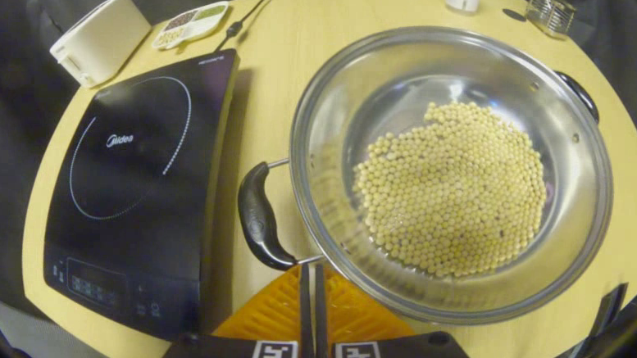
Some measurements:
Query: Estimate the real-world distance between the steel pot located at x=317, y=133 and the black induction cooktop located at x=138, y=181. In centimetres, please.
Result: 16.6 cm
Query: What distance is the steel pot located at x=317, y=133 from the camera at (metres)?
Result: 0.189 m
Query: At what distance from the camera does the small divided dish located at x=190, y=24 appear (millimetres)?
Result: 378 mm
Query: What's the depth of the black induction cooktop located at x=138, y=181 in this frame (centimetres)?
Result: 19.7 cm
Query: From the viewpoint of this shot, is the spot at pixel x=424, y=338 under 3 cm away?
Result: Nope
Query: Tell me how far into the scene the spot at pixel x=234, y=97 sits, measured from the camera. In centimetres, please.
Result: 30.0 cm
